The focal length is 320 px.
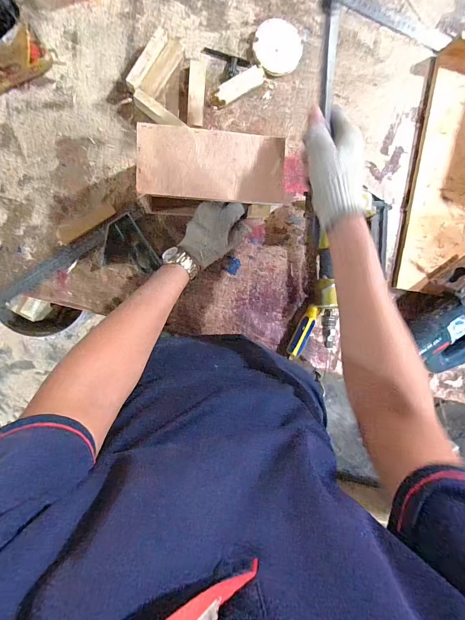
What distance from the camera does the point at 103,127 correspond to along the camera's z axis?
1.626ft

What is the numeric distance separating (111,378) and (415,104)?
0.668 meters

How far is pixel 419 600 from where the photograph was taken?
181 millimetres

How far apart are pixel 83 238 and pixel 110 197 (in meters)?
0.079

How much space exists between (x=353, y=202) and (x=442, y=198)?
1.082ft

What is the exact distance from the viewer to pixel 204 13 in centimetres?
49.7

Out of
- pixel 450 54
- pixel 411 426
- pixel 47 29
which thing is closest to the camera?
pixel 411 426

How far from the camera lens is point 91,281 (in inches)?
20.34

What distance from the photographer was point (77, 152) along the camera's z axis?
0.492 metres

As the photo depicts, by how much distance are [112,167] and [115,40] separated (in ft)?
0.613

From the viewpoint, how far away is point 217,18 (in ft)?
1.647

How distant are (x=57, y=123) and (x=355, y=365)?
555 millimetres

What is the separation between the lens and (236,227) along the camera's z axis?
0.479 meters

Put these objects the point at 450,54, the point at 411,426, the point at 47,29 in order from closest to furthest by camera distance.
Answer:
the point at 411,426 → the point at 47,29 → the point at 450,54

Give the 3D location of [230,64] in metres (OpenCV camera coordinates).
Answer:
(-0.003, -0.394, 0.505)

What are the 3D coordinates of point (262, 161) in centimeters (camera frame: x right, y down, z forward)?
(4.0, -19.8, 42.0)

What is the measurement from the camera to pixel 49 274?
50.8cm

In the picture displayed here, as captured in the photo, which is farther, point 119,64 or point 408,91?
point 408,91

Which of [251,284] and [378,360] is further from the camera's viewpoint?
[251,284]

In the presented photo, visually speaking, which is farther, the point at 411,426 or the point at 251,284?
the point at 251,284

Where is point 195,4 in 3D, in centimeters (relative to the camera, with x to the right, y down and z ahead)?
(-5.7, -48.0, 49.5)

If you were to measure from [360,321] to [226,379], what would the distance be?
177mm

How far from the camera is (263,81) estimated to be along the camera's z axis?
51.7cm
